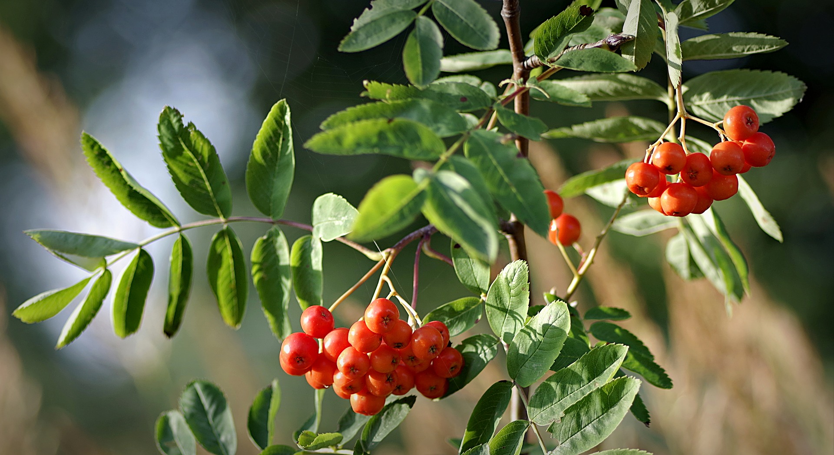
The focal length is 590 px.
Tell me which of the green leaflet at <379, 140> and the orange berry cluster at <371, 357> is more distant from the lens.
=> orange berry cluster
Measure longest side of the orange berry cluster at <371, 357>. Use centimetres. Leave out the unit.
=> 6.6
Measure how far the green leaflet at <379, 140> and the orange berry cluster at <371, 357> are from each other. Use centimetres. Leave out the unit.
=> 8.7
